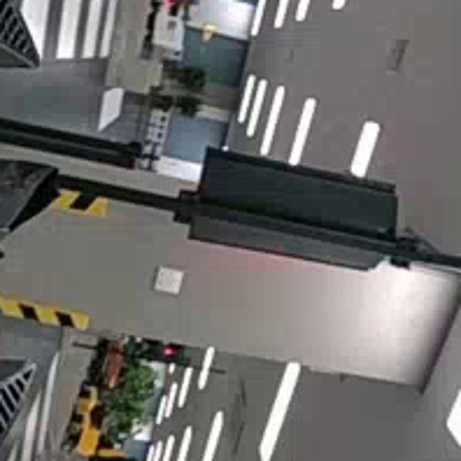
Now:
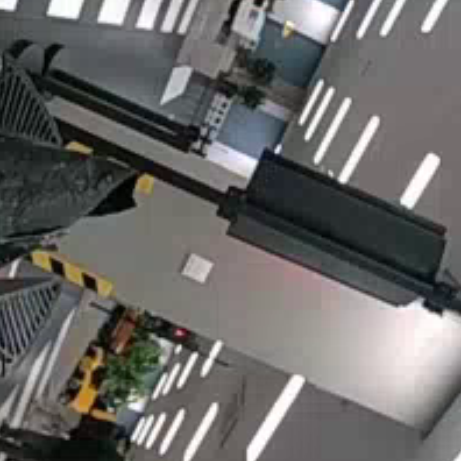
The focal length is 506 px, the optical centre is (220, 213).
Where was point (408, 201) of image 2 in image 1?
[357, 170]
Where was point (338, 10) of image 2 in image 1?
[252, 5]
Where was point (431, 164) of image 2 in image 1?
[372, 131]
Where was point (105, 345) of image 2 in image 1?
[98, 382]
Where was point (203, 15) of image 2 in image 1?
[122, 34]
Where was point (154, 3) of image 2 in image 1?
[70, 32]
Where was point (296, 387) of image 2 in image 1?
[294, 375]
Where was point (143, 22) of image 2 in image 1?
[62, 52]
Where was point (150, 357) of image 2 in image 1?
[145, 383]
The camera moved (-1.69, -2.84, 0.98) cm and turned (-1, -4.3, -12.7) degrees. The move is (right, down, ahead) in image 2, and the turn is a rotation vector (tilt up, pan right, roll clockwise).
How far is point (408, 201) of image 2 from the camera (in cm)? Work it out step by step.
In image 1: (357, 170)
Lens distortion: small
With the camera's turn undone = (357, 170) rotated by (1, 4.3, 12.7) degrees = (406, 196)
Shift in y = 196 - 201 = -5 px, too small to triangulate
Estimated depth ≈ 424.4 cm
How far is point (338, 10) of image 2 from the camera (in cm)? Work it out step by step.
In image 1: (252, 5)
Lens distortion: small
With the camera's turn undone = (252, 5) rotated by (1, 4.3, 12.7) degrees = (337, 9)
Shift in x = 337 - 338 = -1 px, too small to triangulate
Estimated depth ≈ 1006.5 cm
